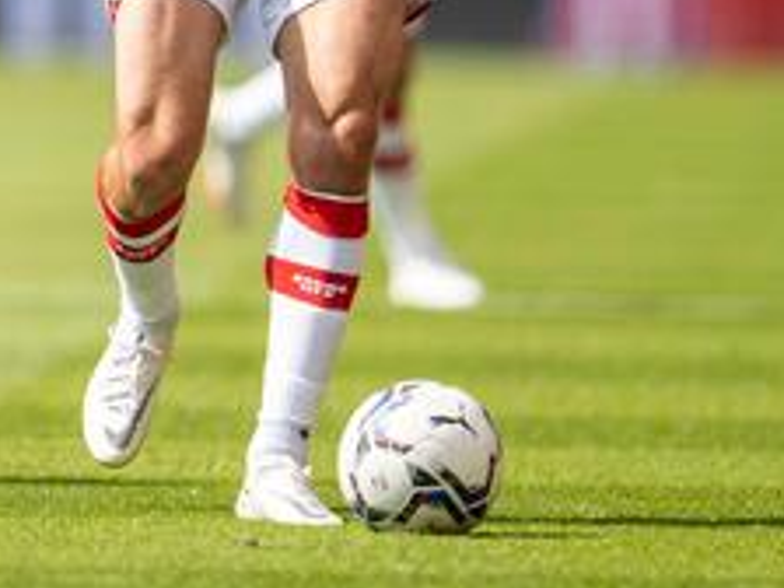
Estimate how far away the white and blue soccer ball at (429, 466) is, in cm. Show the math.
Opposite edges: (337, 456), (500, 456)
Real span ≈ 27.7 cm
Span in pixels = 500 - 337 = 163 px
Focal length ≈ 3950 px
Distance = focal length · real span / span in pixels = 3950 · 27.7 / 163 = 671.3 cm
